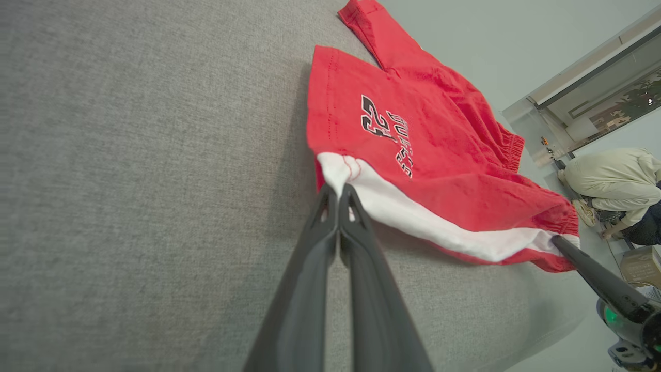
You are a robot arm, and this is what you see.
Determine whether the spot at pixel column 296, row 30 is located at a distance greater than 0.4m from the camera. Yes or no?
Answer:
no
